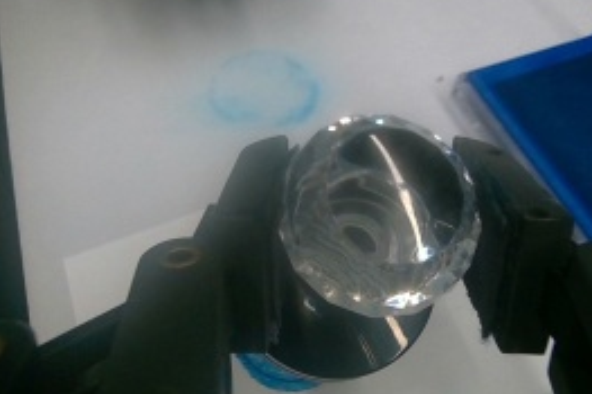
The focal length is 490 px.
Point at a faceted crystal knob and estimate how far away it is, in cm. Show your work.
Position in the image: (413, 226)
Opposite edges: (379, 115), (379, 316)
Size in pixels = 316 - 115 = 201 px
Physical size ≈ 3.6 cm
Depth = focal length × physical size / size in pixels = 490 × 3.6 / 201 = 8.8 cm
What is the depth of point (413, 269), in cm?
8.0
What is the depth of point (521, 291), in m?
0.077
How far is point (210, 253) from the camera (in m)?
0.071
